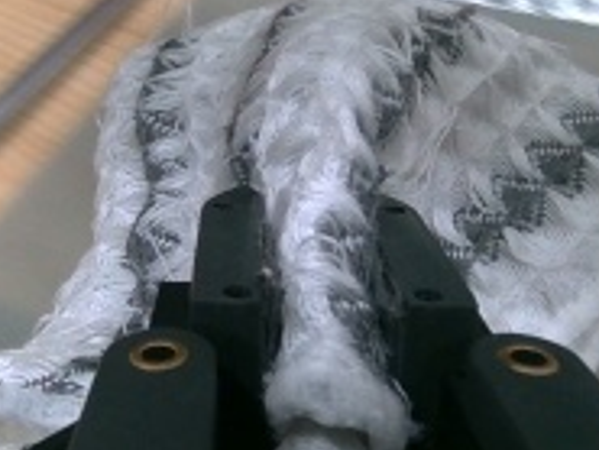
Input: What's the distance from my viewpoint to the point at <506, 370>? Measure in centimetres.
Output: Looks like 7.2 centimetres.
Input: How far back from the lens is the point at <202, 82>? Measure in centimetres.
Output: Roughly 14.0 centimetres.
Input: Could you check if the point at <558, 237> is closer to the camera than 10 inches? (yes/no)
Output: yes
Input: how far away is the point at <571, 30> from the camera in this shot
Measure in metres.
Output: Looks like 0.298 metres.
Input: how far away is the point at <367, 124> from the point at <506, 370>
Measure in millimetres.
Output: It's about 54 millimetres.
